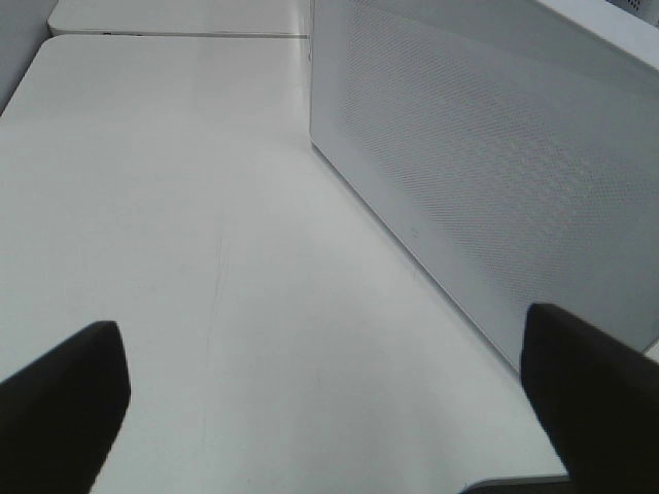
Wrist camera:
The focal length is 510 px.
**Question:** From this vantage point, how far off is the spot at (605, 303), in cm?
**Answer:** 29.4 centimeters

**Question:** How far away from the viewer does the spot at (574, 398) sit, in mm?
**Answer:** 101 millimeters

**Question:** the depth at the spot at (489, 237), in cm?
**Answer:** 35.9 centimeters

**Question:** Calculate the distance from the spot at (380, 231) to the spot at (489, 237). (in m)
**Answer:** 0.142 meters

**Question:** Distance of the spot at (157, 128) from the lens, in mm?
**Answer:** 572 millimeters

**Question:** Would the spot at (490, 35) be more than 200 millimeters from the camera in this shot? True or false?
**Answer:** True

